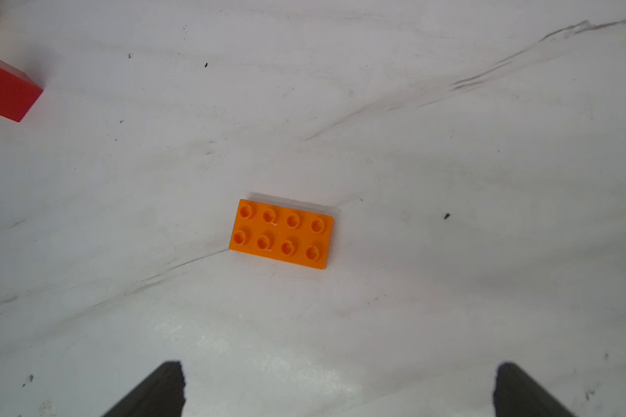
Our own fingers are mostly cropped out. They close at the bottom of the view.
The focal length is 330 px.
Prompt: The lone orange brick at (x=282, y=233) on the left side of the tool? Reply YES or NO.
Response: YES.

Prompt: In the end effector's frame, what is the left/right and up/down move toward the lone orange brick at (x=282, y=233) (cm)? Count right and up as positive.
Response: (-3.7, -2.6)

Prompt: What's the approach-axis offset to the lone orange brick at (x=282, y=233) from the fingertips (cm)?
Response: 11.9

